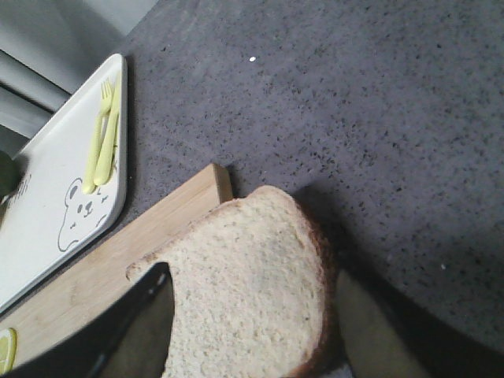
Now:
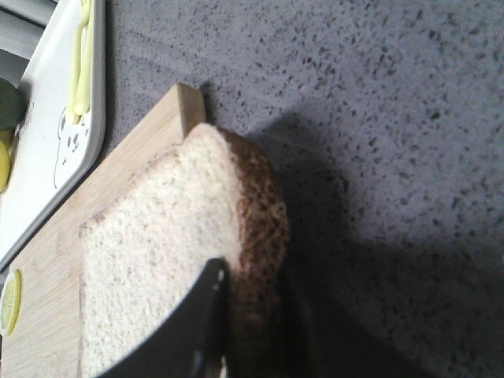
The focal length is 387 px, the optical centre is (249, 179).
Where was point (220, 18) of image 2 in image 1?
[244, 122]
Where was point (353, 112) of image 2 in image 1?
[348, 186]
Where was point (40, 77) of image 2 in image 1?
[42, 152]
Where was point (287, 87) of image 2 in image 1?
[299, 170]
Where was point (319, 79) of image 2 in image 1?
[323, 165]
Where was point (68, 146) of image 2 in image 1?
[79, 212]
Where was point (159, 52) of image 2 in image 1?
[185, 140]
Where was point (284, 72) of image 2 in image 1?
[297, 160]
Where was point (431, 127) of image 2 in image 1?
[397, 195]
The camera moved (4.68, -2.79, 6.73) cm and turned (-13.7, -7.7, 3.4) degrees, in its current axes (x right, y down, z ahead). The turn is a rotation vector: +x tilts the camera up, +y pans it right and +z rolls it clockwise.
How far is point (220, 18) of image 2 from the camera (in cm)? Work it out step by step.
Same point in image 1: (244, 122)
Lens distortion: small
With the camera's turn undone = (244, 122) rotated by (13.7, 7.7, -3.4) degrees = (291, 20)
Parallax in x = 291 - 220 = 71 px
Pixels from centre = 291 - 249 = 42 px
Depth = (focal length × move right - pixels from centre × move ahead) / parallax = (387 × 4.68 - 42 × 6.73) / 71 = (1811.16 - 282.66) / 71 = 1528.5 / 71 = 21.5 cm
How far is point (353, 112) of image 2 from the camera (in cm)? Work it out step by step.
Same point in image 1: (348, 186)
Lens distortion: small
With the camera's turn undone = (348, 186) rotated by (13.7, 7.7, -3.4) degrees = (407, 82)
Parallax in x = 407 - 353 = 54 px
Pixels from centre = 407 - 249 = 158 px
Depth = (focal length × move right - pixels from centre × move ahead) / parallax = (387 × 4.68 - 158 × 6.73) / 54 = (1811.16 - 1063.34) / 54 = 747.82 / 54 = 13.8 cm
